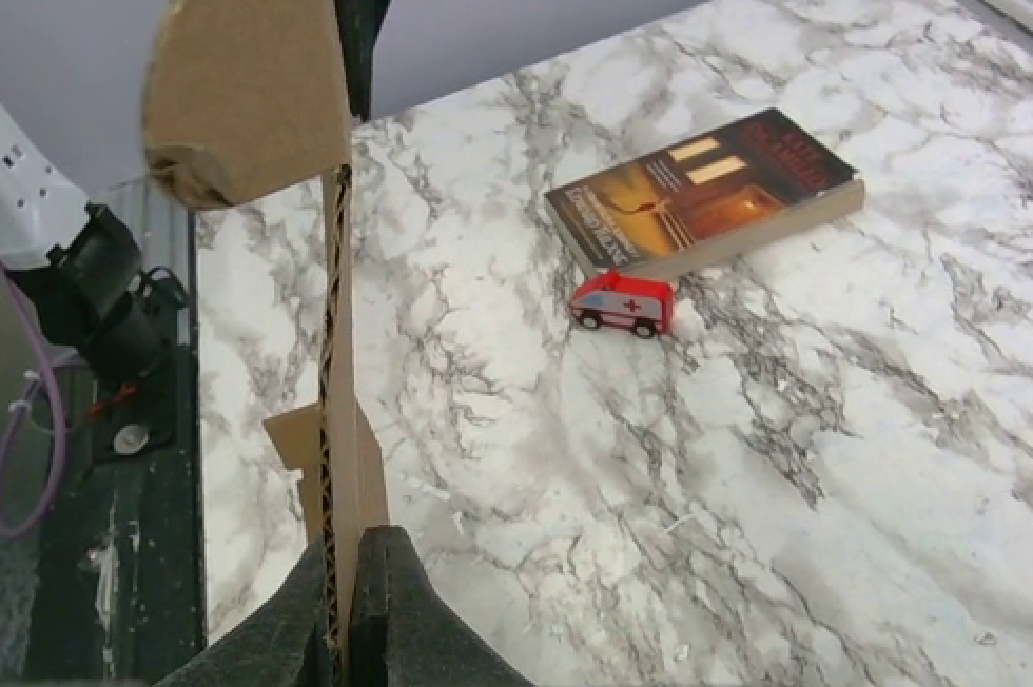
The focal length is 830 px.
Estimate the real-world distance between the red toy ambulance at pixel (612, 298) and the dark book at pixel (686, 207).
That's roughly 11.5 cm.
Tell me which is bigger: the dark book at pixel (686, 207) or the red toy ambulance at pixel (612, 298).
I think the dark book.
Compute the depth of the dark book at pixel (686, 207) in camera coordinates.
I'd say 61.6 cm.
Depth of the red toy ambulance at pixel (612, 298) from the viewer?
56.6 cm or so.
